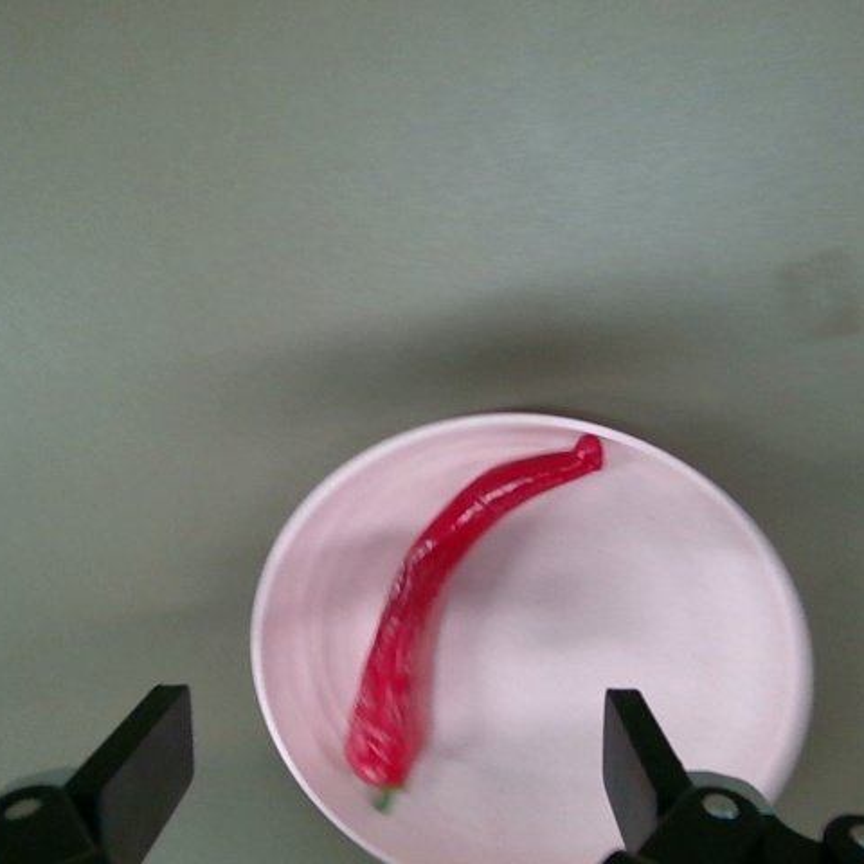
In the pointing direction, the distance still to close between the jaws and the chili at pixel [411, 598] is 8.5cm.
